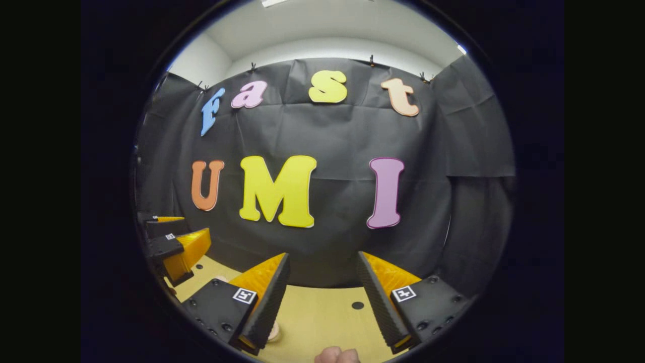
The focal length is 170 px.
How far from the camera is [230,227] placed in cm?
65.6

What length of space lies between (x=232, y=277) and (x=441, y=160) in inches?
53.05

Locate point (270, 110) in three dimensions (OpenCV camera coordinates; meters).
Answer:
(-0.267, -0.417, 0.676)

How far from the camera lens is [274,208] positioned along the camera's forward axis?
64.3 centimetres

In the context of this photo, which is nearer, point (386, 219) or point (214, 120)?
point (386, 219)

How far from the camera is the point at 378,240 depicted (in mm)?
620

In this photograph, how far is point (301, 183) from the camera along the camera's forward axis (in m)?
0.64

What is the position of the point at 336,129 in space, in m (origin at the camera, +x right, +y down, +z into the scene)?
(0.052, -0.274, 0.659)

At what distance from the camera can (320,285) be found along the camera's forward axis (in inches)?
25.09

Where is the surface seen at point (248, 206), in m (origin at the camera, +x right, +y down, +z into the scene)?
(-0.340, 0.111, 0.646)

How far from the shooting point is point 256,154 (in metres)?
0.67

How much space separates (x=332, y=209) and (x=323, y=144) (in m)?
0.30

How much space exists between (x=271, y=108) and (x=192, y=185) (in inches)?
27.08

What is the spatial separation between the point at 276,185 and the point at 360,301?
0.71 meters

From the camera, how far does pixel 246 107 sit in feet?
2.27

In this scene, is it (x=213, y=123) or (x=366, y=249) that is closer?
(x=366, y=249)

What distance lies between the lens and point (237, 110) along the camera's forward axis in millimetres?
716

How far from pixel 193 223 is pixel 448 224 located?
5.015ft

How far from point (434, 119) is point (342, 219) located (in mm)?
838

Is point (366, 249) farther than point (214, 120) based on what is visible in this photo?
No

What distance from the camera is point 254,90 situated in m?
0.70
